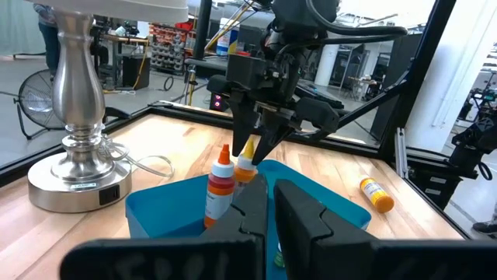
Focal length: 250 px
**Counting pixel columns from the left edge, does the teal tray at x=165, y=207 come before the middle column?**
Yes.

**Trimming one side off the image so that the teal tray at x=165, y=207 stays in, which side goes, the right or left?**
Right.

